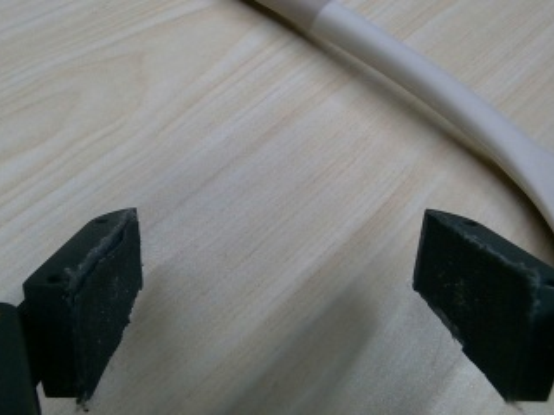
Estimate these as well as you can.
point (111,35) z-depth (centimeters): 14.9
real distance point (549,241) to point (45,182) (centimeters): 17.3
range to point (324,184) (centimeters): 13.4
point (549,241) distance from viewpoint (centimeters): 13.9
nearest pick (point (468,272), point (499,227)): point (468,272)
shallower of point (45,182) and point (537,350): point (537,350)
